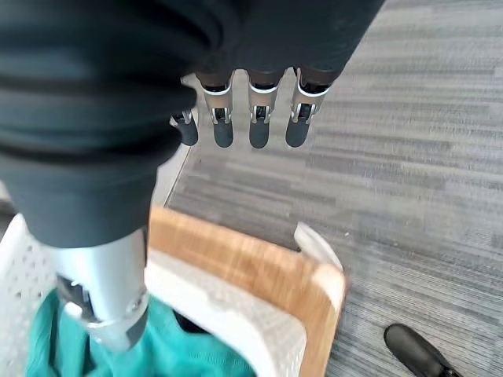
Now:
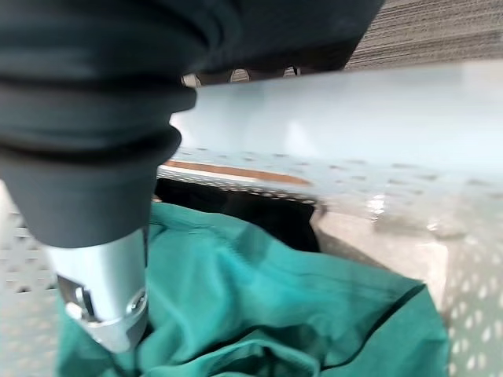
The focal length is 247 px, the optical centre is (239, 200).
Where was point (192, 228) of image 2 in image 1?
hidden
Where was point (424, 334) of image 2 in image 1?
out of view
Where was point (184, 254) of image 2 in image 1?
hidden
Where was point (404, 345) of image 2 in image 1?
out of view
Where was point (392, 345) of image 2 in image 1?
out of view
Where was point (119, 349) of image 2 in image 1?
on the gripper
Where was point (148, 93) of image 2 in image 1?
on the gripper
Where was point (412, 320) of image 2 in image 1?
out of view
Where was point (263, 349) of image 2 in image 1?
out of view
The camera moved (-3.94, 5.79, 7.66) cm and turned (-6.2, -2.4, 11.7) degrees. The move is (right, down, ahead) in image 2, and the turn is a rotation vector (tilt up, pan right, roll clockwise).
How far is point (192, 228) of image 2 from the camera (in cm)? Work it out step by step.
Same point in image 1: hidden, so can't triangulate
Depth ≈ 16.2 cm
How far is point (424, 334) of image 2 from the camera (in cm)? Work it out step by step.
Same point in image 1: out of view, so can't triangulate
Depth ≈ 13.0 cm
